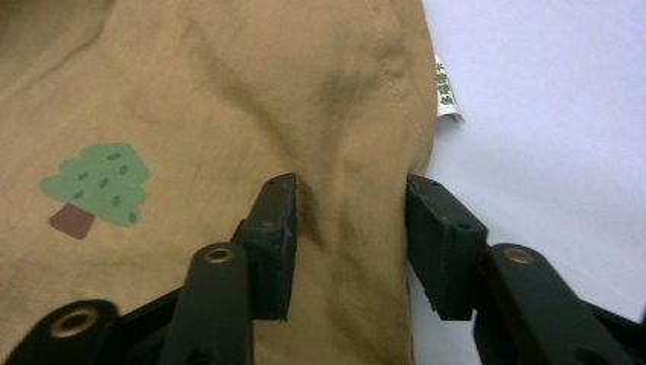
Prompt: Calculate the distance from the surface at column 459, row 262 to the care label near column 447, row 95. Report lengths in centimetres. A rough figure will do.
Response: 8 centimetres.

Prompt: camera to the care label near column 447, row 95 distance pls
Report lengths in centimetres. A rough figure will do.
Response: 13 centimetres.

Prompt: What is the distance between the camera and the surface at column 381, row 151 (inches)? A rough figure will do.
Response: 4 inches.

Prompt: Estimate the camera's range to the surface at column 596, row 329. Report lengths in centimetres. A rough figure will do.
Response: 5 centimetres.

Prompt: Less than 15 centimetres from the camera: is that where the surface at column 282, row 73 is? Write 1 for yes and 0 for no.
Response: 1

